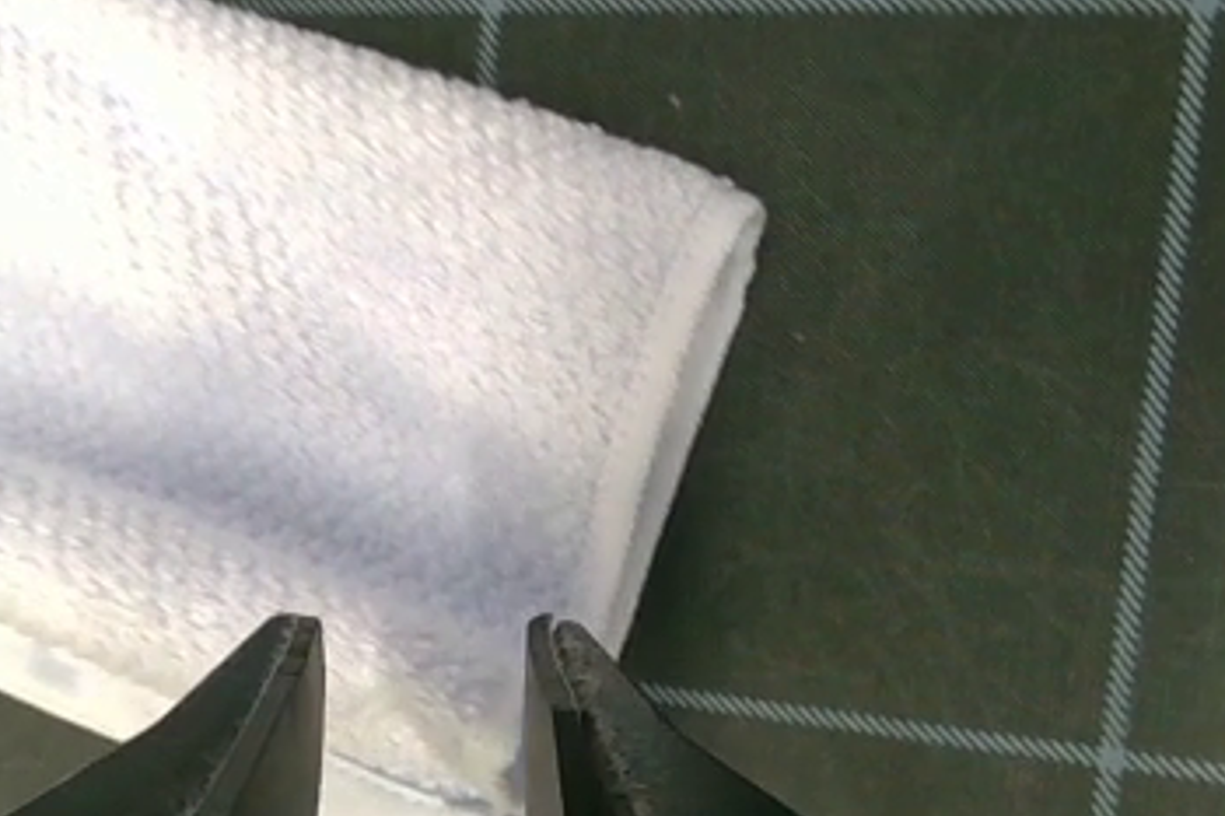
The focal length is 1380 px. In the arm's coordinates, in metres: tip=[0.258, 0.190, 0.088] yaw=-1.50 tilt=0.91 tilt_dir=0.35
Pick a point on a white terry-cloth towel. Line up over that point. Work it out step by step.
White terry-cloth towel: pixel (68, 316)
Going straight down, the gripper lands at: (556, 613)
Offset right in the image ≈ -0.085 m
Offset up in the image ≈ 0.046 m
Image right, in the arm's axes = (cos(yaw), sin(yaw)) = (cos(-1.50), sin(-1.50)) = (0.071, -0.997)
Image up, in the arm's axes = (-sin(yaw), cos(yaw)) = (0.997, 0.071)
Move = offset right * image right + offset up * image up = -0.085 * (0.071, -0.997) + 0.046 * (0.997, 0.071) = (0.040, 0.088) m
New position = tip + move = (0.258, 0.190) + (0.040, 0.088) = (0.298, 0.278) m
Length of the move = sqrt(0.040^2 + 0.088^2) = 0.097 m
Lined up to begin with (within 0.02 m)? 0.097 >= 0.02, so no
